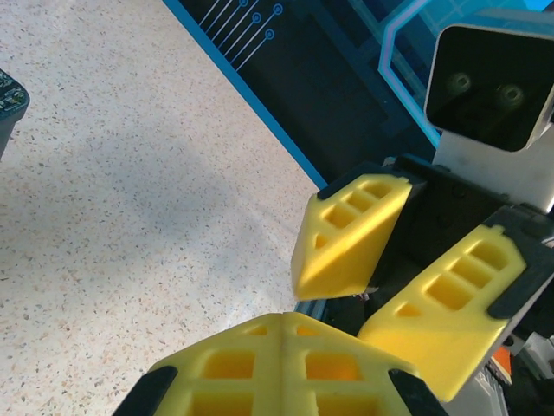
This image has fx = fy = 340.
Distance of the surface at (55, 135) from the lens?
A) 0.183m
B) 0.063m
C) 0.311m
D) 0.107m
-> C
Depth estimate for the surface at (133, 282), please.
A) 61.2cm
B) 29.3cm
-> B
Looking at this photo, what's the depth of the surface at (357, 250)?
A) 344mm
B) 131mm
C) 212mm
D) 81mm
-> B
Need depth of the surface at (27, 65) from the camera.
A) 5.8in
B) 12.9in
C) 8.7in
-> B
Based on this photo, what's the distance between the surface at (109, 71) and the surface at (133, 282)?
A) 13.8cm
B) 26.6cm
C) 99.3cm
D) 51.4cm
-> B
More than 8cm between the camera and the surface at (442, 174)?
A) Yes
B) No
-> A
